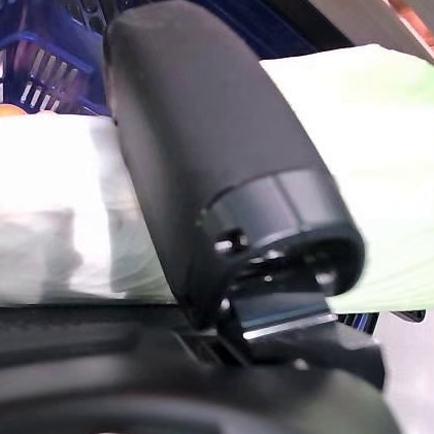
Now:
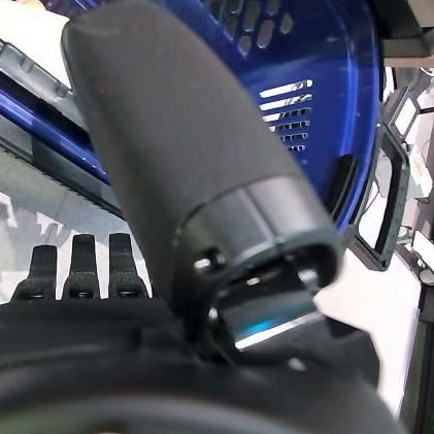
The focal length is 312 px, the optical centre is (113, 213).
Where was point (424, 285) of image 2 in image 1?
out of view
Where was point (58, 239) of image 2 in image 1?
hidden
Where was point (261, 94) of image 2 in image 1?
hidden
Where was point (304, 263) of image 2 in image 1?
on the gripper
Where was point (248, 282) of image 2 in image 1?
on the gripper
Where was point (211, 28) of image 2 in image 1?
hidden
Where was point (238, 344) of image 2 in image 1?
on the gripper
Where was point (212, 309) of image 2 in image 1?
on the gripper
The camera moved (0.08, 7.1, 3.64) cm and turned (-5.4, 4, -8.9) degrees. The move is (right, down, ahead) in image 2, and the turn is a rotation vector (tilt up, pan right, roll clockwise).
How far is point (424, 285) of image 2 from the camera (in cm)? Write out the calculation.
In image 1: out of view, so can't triangulate
Depth ~ 109.8 cm
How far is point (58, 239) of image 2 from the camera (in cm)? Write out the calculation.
In image 1: hidden, so can't triangulate
Depth ~ 52.6 cm
